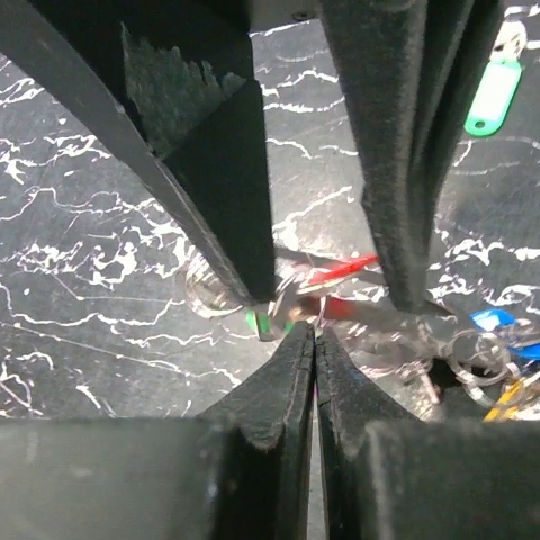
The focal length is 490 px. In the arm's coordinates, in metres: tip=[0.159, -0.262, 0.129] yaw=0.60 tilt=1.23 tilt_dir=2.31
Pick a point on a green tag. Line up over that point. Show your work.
Green tag: at (504, 70)
Where the gripper would land: (399, 375)
Offset right in the image ≈ 0.071 m
Offset up in the image ≈ 0.166 m
Image right, in the arm's axes = (cos(yaw), sin(yaw)) = (cos(0.60), sin(0.60)) = (0.825, 0.565)
Image up, in the arm's axes = (-sin(yaw), cos(yaw)) = (-0.565, 0.825)
Move = offset right × image right + offset up × image up = 0.071 × (0.825, 0.565) + 0.166 × (-0.565, 0.825) = (-0.035, 0.177) m
Goal = tip + move = (0.159, -0.262) + (-0.035, 0.177) = (0.124, -0.085) m
Distance to move = √((-0.035)² + 0.177²) = 0.180 m
Lined up before the move (within 0.02 m)? 0.180 ≥ 0.02, so no
